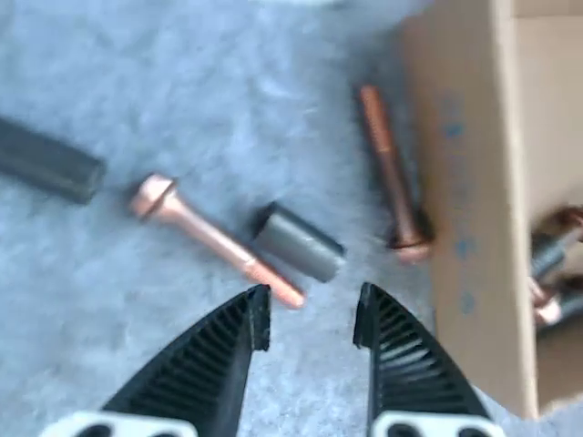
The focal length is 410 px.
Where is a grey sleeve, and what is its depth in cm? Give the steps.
Position in the image: (299, 242)
Edges: (263, 223), (340, 268)
Span in pixels = sqrt((340 - 263)^2 + (268 - 223)^2) = 89 px
Actual span ≈ 3.5 cm
Distance from the camera = focal length * actual span / span in pixels = 410 * 3.5 / 89 = 16.1 cm
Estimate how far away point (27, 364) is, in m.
0.137
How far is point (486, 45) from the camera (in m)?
0.127
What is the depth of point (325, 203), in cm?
16.4
